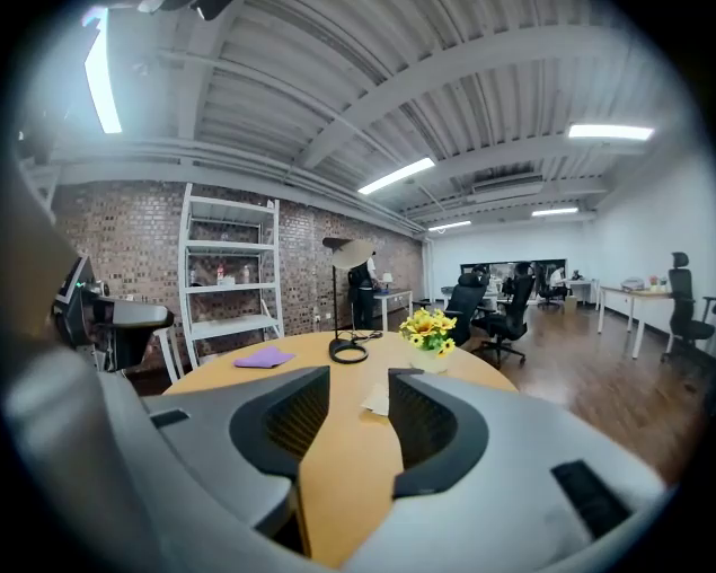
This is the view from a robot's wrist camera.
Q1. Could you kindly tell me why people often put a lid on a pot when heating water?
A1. A lid keeps the heat in, so the water boils faster.

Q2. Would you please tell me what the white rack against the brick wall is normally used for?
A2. It is normally used for storing or displaying things on its shelves.

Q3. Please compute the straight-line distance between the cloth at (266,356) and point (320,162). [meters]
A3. 2.95 meters.

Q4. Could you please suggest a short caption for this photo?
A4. Gripper above a wooden table in an office

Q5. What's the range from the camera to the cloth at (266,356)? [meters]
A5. 0.56 meters.

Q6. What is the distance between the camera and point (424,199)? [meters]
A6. 3.76 meters.

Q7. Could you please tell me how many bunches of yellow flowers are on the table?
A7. There is one bunch of yellow flowers on the table.

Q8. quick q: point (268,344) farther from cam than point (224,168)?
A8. No.

